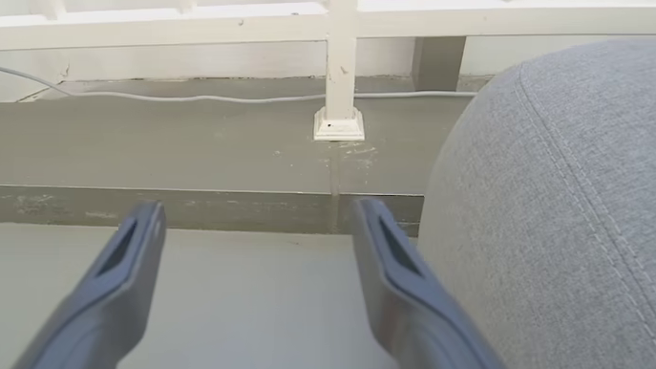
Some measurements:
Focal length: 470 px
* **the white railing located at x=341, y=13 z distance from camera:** 59 cm
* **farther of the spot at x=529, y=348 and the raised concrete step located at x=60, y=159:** the raised concrete step located at x=60, y=159
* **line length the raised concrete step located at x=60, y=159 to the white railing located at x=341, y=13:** 46 cm
